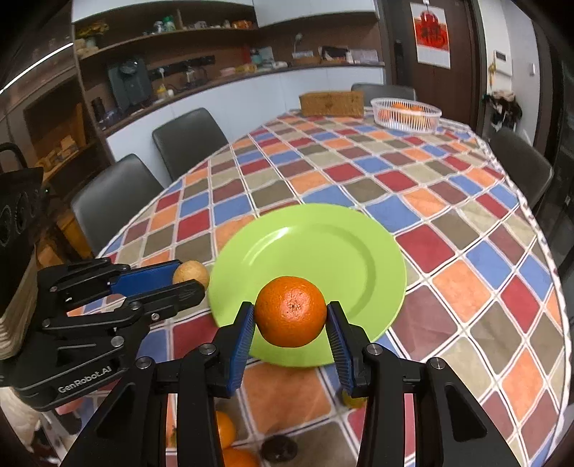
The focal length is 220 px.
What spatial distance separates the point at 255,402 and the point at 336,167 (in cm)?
41.9

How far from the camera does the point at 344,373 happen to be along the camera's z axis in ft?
0.243

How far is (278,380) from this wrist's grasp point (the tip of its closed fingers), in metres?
0.094

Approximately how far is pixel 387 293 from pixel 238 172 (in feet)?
1.368

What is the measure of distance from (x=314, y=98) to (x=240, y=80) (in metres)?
0.837

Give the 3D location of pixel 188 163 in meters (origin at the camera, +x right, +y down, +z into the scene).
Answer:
(-0.495, -0.408, 0.943)

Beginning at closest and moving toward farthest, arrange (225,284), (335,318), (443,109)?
1. (335,318)
2. (225,284)
3. (443,109)

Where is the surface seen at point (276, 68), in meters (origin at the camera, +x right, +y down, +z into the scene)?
(-0.124, -1.614, 1.514)

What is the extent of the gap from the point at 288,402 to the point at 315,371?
38 mm

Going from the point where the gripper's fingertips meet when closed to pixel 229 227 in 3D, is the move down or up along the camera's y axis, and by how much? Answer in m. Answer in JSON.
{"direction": "up", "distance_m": 0.067}

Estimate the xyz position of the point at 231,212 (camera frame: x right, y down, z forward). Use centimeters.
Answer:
(-10.1, -6.0, 36.9)

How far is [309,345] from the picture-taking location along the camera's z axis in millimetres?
179

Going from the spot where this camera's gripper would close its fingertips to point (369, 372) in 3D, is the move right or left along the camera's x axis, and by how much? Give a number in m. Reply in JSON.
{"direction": "right", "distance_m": 0.028}

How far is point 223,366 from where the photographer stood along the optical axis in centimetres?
7.0

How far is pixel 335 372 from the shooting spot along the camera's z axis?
0.171 metres

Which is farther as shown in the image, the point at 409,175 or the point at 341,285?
the point at 409,175

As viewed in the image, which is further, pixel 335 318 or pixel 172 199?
pixel 172 199

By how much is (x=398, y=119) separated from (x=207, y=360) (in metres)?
0.787

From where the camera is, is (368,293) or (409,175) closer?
(368,293)

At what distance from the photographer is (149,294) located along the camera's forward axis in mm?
108

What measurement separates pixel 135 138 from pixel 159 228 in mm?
737

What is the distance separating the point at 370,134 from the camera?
55.9 centimetres

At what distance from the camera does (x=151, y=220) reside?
0.415m

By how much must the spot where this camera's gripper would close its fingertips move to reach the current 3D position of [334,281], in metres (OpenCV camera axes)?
(0.047, 0.000, 0.105)

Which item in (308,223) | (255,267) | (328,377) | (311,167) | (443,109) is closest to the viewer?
(328,377)

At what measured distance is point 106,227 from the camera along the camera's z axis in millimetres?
628

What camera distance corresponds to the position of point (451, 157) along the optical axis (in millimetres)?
421
